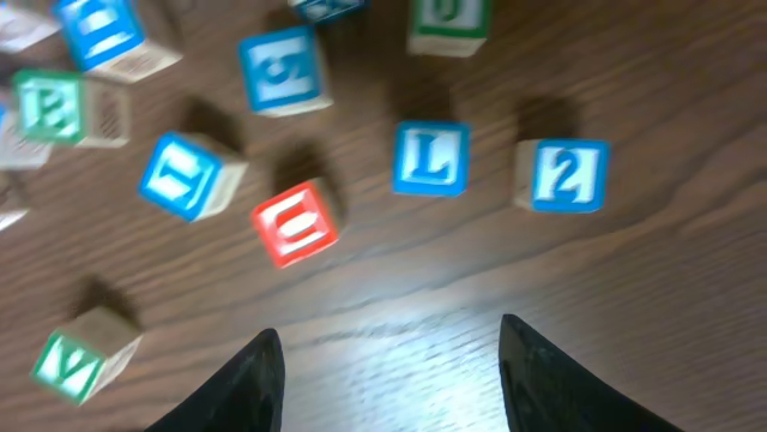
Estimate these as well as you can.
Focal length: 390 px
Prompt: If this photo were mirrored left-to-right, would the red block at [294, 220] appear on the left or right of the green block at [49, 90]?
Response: left

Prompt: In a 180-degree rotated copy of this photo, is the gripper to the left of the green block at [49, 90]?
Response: yes

